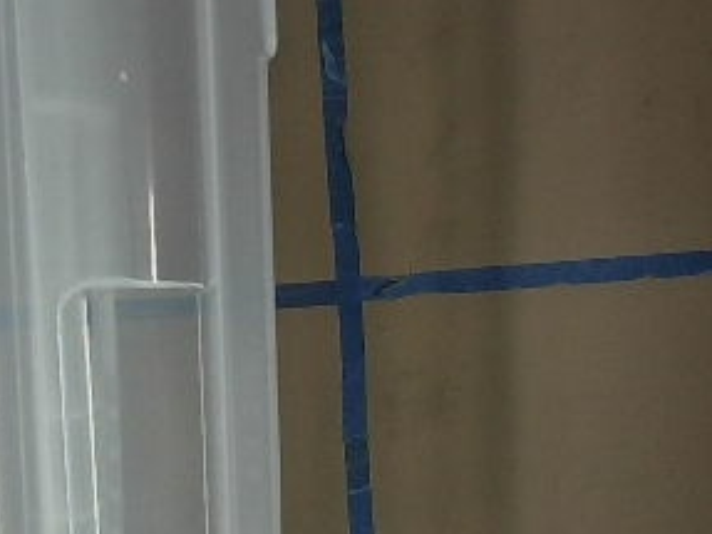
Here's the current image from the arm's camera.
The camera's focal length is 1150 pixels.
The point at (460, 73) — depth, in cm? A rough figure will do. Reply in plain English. The point at (460, 73) sits 47 centimetres from the camera.
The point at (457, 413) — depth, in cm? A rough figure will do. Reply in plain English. The point at (457, 413) sits 48 centimetres from the camera.
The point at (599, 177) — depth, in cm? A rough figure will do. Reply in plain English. The point at (599, 177) sits 48 centimetres from the camera.
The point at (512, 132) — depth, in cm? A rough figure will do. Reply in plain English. The point at (512, 132) sits 47 centimetres from the camera.
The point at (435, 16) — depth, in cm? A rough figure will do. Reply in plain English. The point at (435, 16) sits 47 centimetres from the camera.
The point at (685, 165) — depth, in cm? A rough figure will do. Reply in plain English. The point at (685, 165) sits 48 centimetres from the camera.
